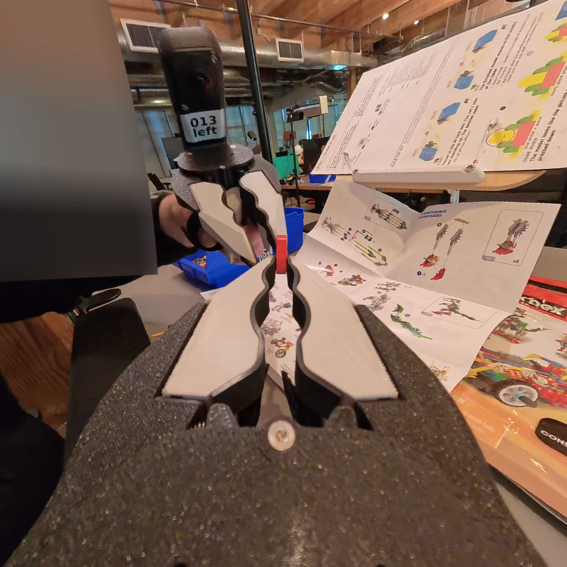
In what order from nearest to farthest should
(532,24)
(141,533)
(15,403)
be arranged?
(141,533), (15,403), (532,24)

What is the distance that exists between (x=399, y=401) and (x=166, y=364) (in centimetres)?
6.6

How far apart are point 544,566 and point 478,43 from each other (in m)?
0.645

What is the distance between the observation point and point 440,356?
0.259m

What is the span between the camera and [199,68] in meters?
0.179

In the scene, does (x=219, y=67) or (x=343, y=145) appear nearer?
(x=219, y=67)

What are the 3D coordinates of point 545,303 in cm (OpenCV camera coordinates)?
(35.2, 2.7, 32.0)

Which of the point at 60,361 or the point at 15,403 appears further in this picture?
the point at 60,361

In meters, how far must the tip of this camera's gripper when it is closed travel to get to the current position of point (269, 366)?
0.190

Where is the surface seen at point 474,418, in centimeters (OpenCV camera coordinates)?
(16.1, 11.4, 20.0)

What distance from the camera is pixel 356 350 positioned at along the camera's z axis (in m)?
0.076

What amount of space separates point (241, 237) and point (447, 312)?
288 mm

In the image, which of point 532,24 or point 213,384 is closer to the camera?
point 213,384

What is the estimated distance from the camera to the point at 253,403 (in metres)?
0.261

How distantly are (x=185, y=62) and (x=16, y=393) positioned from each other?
892 millimetres

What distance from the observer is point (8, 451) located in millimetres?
200

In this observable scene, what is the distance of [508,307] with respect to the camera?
0.309 metres

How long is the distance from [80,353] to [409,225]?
1.907ft

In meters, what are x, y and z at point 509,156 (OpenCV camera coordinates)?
(0.303, -0.171, 0.319)

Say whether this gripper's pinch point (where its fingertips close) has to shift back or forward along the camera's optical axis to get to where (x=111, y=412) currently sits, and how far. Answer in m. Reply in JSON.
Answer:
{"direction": "back", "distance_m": 0.093}

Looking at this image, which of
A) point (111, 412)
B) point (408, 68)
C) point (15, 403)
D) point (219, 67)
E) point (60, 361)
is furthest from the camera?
point (60, 361)

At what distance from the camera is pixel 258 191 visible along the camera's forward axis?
0.674ft

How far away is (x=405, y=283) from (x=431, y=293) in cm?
5.2

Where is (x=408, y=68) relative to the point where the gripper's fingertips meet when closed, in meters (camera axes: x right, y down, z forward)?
(0.256, -0.426, 0.334)

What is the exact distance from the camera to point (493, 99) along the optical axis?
1.170 ft

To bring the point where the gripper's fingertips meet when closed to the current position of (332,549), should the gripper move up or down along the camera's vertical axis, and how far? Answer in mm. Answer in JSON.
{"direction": "down", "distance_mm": 57}

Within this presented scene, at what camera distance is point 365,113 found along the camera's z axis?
20.78 inches
